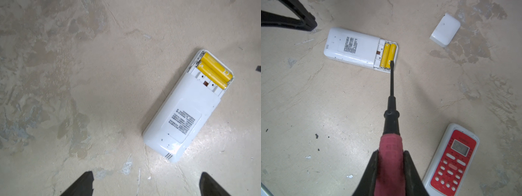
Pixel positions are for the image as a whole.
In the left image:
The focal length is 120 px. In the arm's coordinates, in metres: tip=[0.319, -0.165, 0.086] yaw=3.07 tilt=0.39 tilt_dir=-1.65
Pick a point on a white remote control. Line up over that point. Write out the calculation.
White remote control: pixel (184, 113)
Where the gripper would land: (144, 144)
Error right in the image ≈ 0.048 m
Error up in the image ≈ 0.041 m
Image right, in the arm's axes = (cos(yaw), sin(yaw)) = (cos(3.07), sin(3.07)) = (-0.997, 0.072)
Image up, in the arm's axes = (-sin(yaw), cos(yaw)) = (-0.072, -0.997)
Move = error right × image right + error up × image up = 0.048 × (-0.997, 0.072) + 0.041 × (-0.072, -0.997) = (-0.051, -0.037) m
Goal = tip + move = (0.319, -0.165) + (-0.051, -0.037) = (0.268, -0.202) m
Length of the move = √((-0.051)² + (-0.037)²) = 0.063 m
Lined up before the move (within 0.02 m)? 0.063 ≥ 0.02, so no
